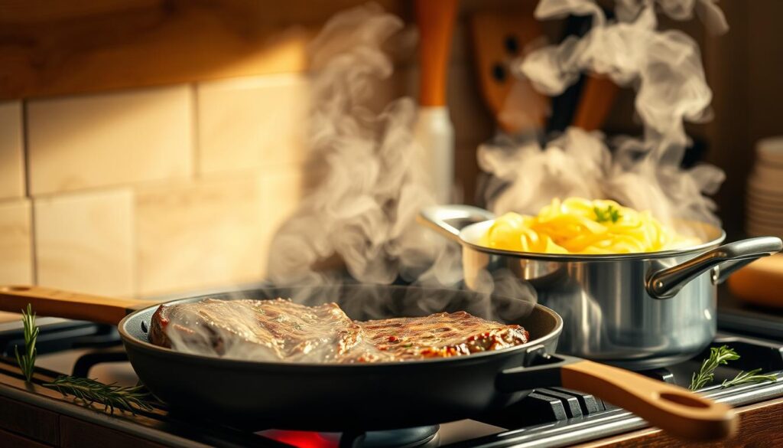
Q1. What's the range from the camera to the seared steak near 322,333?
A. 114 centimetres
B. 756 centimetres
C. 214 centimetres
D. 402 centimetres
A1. A

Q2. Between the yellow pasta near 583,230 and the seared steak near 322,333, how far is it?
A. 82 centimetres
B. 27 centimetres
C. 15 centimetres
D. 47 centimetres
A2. B

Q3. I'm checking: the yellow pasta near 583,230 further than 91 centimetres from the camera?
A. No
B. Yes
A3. B

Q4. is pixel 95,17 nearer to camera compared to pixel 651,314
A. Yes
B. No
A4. B

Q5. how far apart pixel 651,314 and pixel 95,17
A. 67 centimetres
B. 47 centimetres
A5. A

